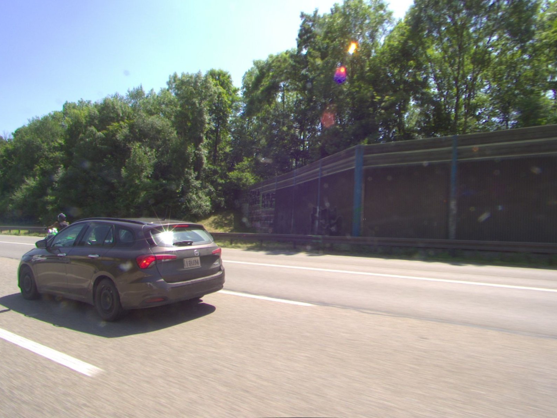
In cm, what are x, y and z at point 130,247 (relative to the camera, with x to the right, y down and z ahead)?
(-214, 53, 507)

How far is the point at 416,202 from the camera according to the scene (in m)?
14.3

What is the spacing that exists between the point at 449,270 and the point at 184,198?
95.4ft

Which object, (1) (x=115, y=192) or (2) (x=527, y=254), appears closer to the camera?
(2) (x=527, y=254)

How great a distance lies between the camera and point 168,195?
34.7 meters

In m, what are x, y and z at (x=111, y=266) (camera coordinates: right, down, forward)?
(-2.40, 0.81, 5.06)

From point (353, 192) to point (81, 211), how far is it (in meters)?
35.7

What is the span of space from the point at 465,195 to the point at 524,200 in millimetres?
1962

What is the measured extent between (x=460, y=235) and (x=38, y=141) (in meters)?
59.9

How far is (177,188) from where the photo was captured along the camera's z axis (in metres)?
33.9

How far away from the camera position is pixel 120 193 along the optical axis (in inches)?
1476

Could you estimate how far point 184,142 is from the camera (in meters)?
35.2

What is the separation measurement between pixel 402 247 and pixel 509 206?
415 cm

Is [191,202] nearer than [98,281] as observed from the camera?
No

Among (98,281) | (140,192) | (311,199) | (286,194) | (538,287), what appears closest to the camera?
(98,281)

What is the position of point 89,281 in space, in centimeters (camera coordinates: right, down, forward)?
(-287, 106, 536)

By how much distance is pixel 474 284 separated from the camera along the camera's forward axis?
7765mm

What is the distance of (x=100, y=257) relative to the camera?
521 cm

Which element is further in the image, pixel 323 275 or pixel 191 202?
pixel 191 202

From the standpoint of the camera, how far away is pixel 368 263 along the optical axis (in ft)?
38.2

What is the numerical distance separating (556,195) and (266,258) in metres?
10.6

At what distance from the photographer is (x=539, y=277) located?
28.4 feet

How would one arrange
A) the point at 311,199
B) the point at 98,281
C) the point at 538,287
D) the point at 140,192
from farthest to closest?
the point at 140,192 → the point at 311,199 → the point at 538,287 → the point at 98,281
